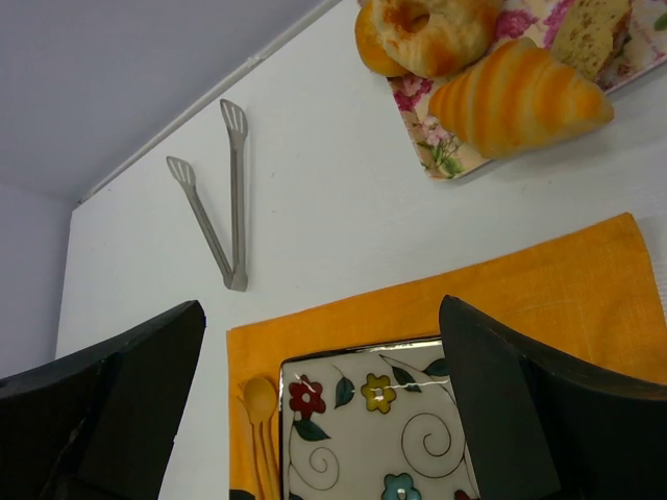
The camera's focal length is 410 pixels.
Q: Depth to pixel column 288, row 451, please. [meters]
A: 0.39 m
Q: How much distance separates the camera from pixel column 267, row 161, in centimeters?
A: 53 cm
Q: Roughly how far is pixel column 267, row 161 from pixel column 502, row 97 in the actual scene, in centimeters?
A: 33 cm
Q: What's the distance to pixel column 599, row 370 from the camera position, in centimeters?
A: 8 cm
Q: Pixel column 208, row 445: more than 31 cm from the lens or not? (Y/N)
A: Y
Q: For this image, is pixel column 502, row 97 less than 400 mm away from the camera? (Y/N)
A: Y
